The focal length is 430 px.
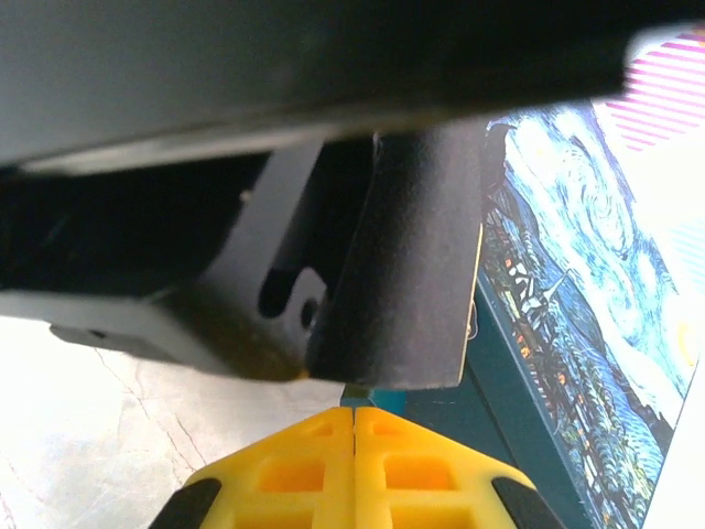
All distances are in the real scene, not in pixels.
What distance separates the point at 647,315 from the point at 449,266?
0.144 metres

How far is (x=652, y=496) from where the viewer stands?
13.4cm

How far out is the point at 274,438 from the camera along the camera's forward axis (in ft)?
0.249

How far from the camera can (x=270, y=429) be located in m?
0.143

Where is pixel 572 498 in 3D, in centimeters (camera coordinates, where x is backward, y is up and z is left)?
(-11.3, -6.1, -5.9)

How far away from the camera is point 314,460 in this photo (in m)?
0.071

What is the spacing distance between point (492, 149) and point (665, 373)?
11.3 centimetres

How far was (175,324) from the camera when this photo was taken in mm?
33

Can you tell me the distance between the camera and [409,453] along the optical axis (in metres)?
0.071

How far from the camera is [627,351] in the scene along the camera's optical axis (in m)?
0.148

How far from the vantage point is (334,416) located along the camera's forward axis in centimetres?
8.5

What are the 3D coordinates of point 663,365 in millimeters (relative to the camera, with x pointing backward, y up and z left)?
(-163, -38, -120)

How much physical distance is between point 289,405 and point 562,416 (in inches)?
3.36

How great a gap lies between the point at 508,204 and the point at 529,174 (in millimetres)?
19

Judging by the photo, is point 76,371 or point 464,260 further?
point 76,371

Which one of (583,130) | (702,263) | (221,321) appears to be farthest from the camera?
(702,263)
